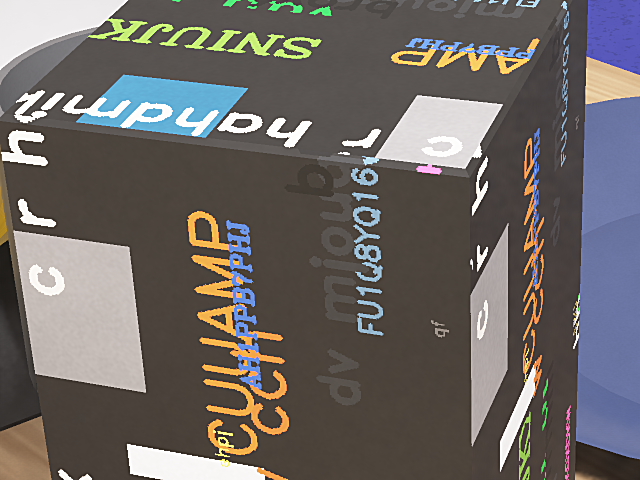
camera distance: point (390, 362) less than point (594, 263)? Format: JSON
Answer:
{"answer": true}
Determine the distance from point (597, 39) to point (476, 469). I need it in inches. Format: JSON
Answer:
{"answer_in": 101.1}
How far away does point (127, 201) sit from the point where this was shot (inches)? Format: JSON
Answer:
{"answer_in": 9.9}
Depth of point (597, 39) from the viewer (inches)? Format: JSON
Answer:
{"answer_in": 109.1}
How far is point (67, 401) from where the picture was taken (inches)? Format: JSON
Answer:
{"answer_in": 10.8}
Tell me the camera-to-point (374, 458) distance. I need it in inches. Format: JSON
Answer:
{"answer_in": 10.3}
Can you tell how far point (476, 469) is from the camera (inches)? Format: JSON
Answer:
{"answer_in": 10.2}
